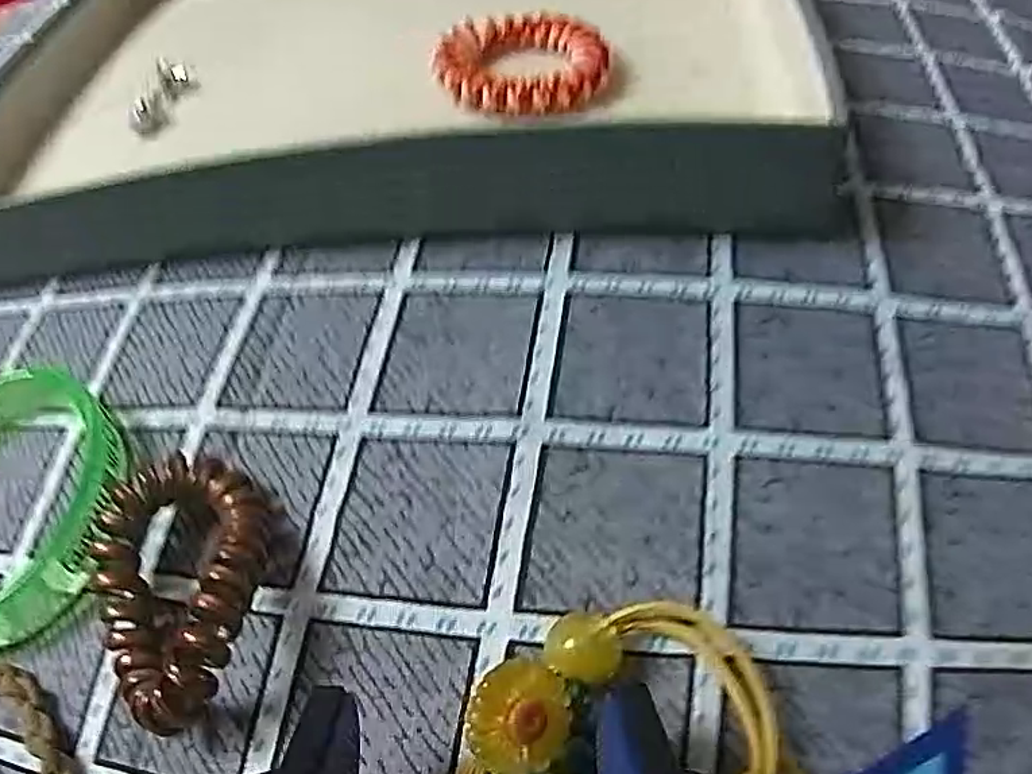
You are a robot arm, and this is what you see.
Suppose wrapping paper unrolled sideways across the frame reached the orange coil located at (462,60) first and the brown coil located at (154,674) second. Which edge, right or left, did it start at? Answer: right
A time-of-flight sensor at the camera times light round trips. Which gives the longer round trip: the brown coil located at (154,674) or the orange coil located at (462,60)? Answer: the orange coil
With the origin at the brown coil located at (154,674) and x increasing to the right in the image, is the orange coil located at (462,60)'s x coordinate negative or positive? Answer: positive
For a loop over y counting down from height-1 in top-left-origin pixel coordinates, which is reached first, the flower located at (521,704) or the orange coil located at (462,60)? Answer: the flower
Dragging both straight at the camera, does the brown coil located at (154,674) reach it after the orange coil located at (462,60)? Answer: no
